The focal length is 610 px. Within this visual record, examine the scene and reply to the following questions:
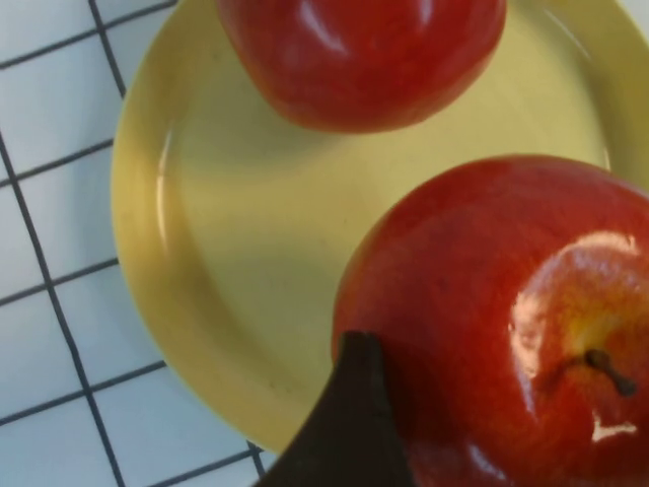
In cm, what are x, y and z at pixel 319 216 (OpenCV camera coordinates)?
(0.0, -1.2, 21.3)

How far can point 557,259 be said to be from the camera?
9.2cm

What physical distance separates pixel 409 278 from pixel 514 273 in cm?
1.7

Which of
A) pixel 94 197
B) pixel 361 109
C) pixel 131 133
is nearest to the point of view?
pixel 361 109

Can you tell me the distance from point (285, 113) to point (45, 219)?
4.02 inches

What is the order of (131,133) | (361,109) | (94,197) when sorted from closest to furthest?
1. (361,109)
2. (131,133)
3. (94,197)

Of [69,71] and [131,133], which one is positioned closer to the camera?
[131,133]

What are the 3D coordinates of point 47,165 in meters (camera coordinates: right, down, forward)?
(-0.098, -0.031, 0.221)

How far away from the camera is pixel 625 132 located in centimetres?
20.5

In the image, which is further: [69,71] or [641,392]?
[69,71]

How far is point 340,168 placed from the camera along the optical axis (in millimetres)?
213

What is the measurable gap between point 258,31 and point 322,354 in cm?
10.8

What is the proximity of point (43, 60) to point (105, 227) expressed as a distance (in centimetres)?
6.5

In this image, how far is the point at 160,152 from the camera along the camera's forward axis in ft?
0.689

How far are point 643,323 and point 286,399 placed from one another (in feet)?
0.436

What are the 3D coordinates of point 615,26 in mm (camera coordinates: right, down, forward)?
(95, -72, 198)

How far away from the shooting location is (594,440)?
90 mm

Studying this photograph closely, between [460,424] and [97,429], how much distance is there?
164 millimetres

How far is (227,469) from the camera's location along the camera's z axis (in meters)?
0.214

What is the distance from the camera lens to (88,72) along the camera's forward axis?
0.221 m

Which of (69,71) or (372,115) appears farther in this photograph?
(69,71)

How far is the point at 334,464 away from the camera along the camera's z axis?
0.244ft

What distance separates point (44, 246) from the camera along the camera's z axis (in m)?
0.219
